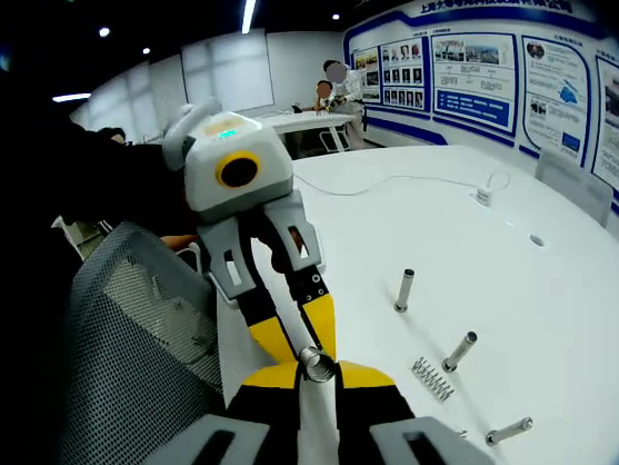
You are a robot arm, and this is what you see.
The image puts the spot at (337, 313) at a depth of 26 cm.
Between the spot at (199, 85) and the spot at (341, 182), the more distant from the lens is the spot at (199, 85).
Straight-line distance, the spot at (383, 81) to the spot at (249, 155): 399 cm.
